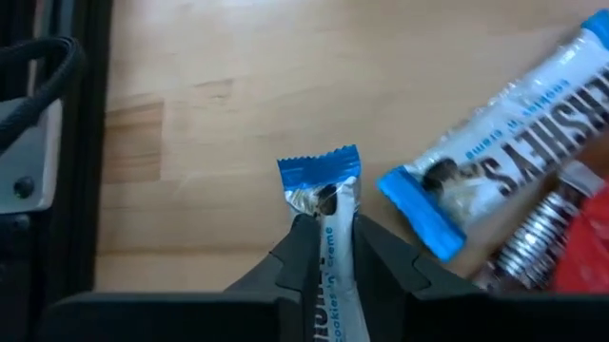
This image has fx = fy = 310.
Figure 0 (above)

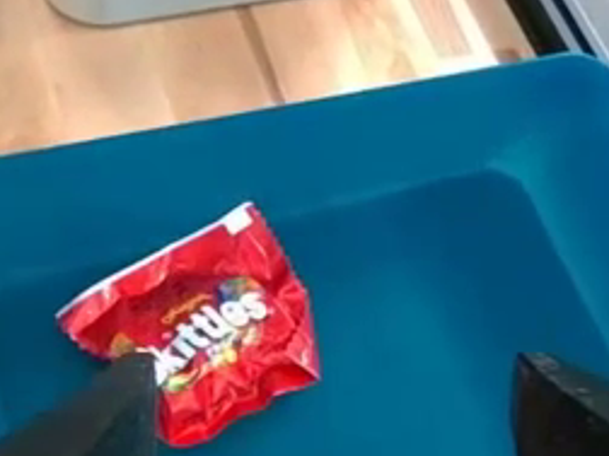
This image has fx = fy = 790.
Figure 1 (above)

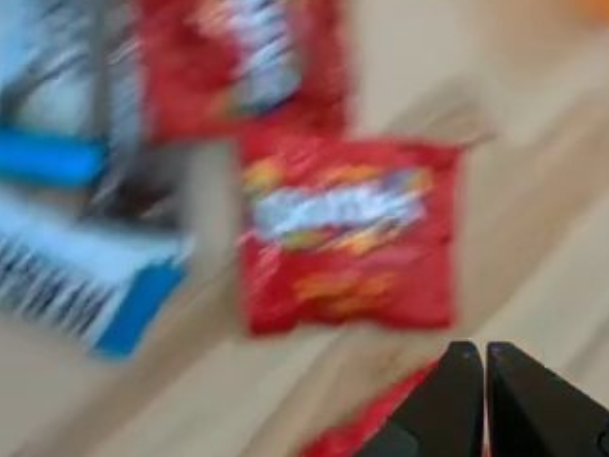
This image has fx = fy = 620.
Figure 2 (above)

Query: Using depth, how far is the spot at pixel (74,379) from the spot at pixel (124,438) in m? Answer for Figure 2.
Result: around 0.024 m
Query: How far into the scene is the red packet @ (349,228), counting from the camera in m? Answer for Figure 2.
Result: around 0.217 m
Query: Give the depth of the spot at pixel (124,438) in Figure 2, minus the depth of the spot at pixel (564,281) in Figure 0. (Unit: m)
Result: 0.122 m
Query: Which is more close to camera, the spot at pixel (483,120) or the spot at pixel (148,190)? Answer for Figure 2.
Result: the spot at pixel (148,190)
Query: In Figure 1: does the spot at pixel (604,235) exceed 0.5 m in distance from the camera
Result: nope
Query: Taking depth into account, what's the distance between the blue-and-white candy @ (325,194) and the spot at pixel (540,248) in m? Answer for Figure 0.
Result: around 0.065 m
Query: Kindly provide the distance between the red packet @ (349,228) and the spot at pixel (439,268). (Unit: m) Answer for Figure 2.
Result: around 0.039 m
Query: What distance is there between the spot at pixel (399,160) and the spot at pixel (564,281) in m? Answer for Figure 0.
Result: around 0.059 m
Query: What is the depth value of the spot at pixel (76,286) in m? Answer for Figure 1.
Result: around 0.280 m
